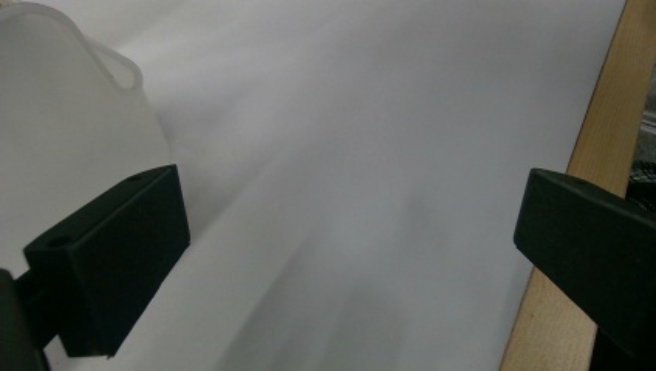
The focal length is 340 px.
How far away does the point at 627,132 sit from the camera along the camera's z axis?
0.181 m

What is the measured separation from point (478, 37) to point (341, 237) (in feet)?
0.588

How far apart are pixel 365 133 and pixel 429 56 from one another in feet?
0.270

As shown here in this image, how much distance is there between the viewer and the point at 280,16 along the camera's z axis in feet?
0.839

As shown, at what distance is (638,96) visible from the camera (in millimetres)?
197

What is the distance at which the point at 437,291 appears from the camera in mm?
134

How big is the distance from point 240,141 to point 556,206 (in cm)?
14.9

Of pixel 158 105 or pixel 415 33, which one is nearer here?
pixel 158 105

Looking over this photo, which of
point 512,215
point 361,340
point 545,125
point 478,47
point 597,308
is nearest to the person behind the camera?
point 597,308

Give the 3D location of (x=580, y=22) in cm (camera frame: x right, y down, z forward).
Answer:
(17.9, -11.6, 23.6)

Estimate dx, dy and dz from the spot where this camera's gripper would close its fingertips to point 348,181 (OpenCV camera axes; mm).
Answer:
(0, -4, 55)

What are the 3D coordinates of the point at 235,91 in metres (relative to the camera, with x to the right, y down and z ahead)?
(-0.057, -0.058, 0.207)

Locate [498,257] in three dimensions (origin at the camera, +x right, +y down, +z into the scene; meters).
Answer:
(0.072, 0.030, 0.141)

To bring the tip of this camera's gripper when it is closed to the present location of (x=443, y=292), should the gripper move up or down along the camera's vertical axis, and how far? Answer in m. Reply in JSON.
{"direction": "down", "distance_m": 0.041}

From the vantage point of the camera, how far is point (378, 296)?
13.4 centimetres

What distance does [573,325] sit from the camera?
12.5 centimetres

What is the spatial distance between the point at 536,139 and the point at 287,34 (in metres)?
0.176

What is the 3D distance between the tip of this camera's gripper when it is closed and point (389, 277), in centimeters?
4.7

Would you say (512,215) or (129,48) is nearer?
(512,215)

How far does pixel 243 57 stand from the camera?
0.748 ft

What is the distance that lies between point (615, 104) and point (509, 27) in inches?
3.45

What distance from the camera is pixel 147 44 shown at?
0.793 ft

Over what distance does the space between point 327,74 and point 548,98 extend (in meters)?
0.133

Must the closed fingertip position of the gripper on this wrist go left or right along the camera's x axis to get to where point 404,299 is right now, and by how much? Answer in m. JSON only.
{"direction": "right", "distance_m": 0.020}

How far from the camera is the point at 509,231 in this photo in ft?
0.487

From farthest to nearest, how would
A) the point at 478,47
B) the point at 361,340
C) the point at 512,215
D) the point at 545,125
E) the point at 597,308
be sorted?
1. the point at 478,47
2. the point at 545,125
3. the point at 512,215
4. the point at 361,340
5. the point at 597,308

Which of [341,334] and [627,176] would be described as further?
[627,176]
